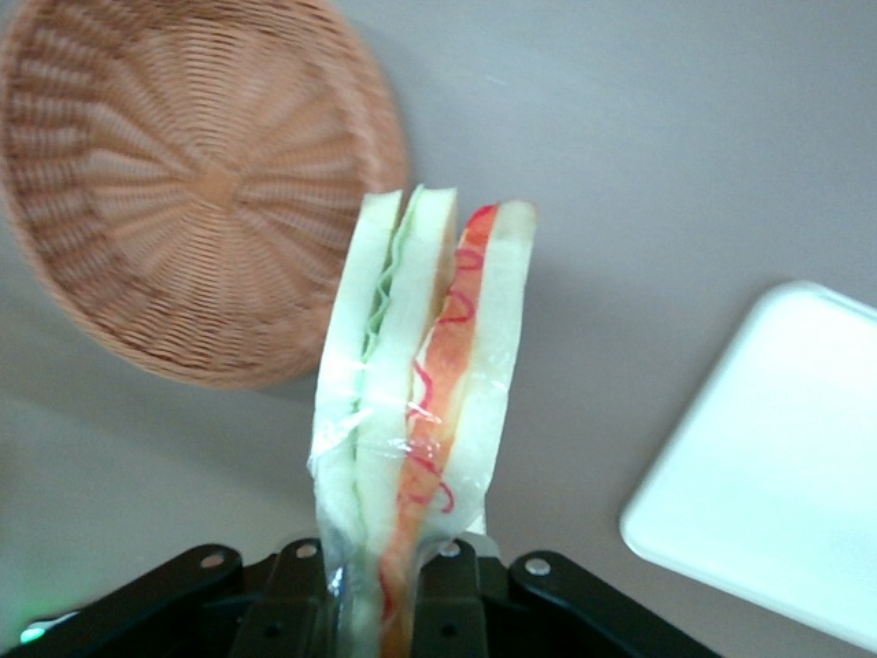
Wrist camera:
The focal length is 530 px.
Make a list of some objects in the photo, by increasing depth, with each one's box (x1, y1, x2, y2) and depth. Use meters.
- brown wicker basket: [0, 0, 407, 388], 0.395 m
- white plastic tray: [621, 284, 877, 651], 0.441 m

